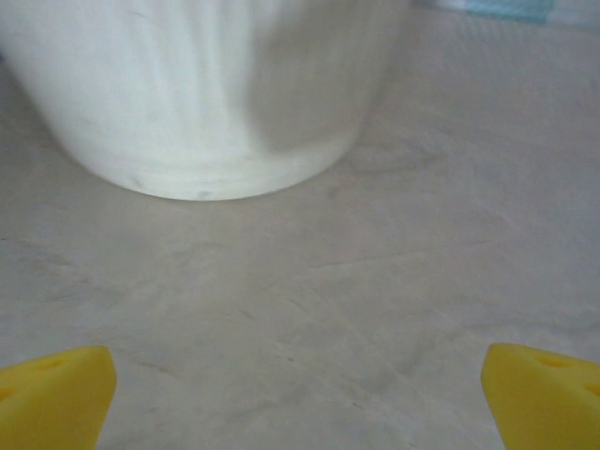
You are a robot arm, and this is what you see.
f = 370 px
1. What's the range from the camera to point (75, 221) in mm?
190 mm.
2. How far away from the viewer does point (577, 149) sit in mm?
258 mm.
3. Please tell me the depth of point (587, 193) as seen from the camera. I need it in mm.
231 mm.
4. Say the depth of point (70, 64). I need it in mm.
139 mm.
5. From the camera, how far is point (273, 123) in mm?
167 mm.
6. Estimate depth: point (378, 30). I need it in mm.
161 mm.
7. What's the depth to point (190, 382) in mm?
147 mm.
8. how far is it point (378, 30) to point (75, 221)
I need it in mm.
175 mm.
